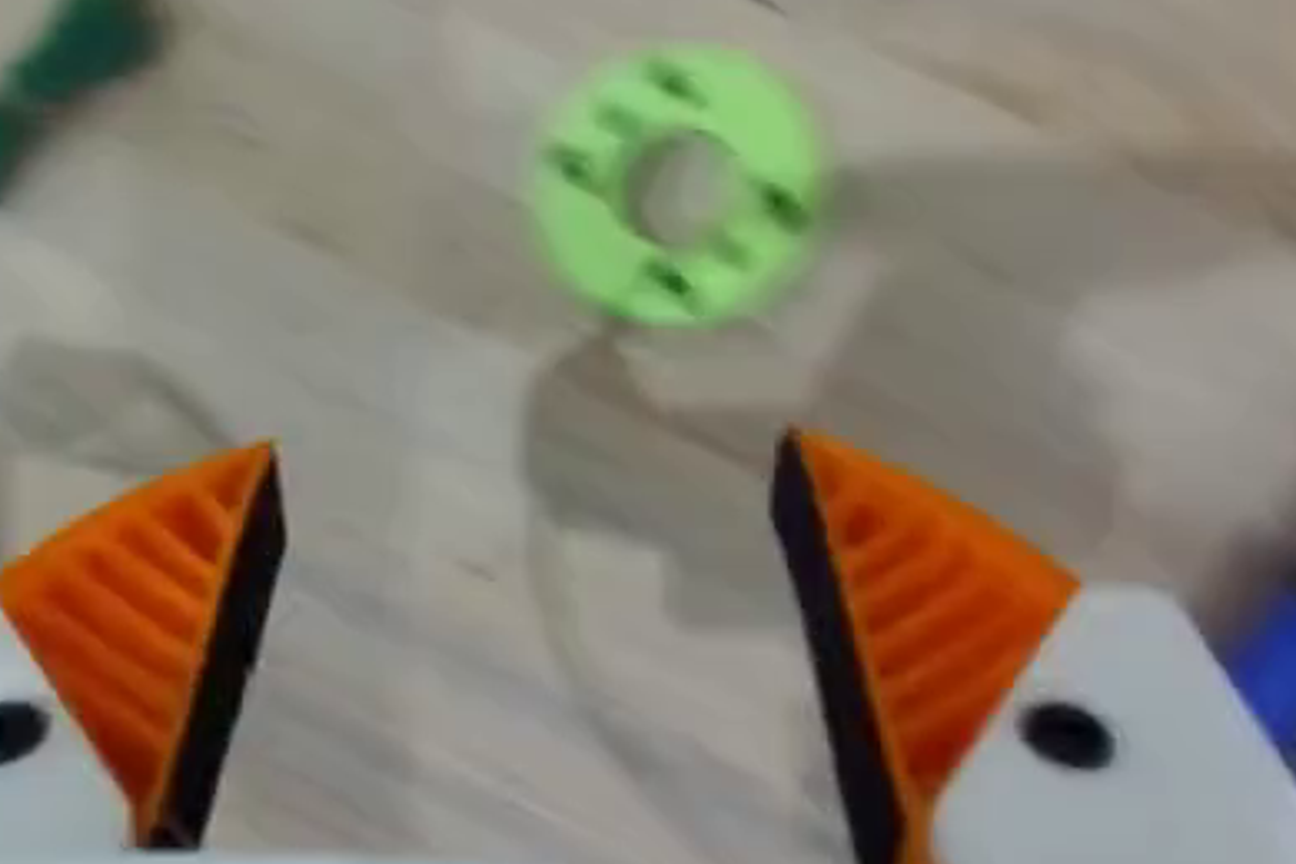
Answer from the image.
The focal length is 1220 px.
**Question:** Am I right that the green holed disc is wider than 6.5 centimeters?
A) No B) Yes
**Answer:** B

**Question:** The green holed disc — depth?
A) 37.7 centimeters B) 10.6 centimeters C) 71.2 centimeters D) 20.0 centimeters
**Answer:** A

